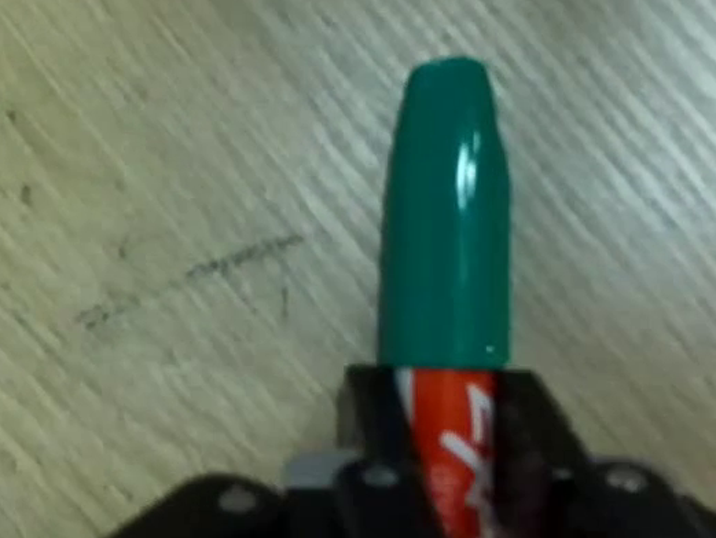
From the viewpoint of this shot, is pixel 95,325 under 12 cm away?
no
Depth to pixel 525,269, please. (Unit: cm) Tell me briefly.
It's about 17.7 cm away.
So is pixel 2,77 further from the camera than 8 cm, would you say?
yes
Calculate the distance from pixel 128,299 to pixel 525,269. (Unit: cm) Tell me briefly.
~6.9 cm
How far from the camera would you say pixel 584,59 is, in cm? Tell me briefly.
18.2 cm, roughly.
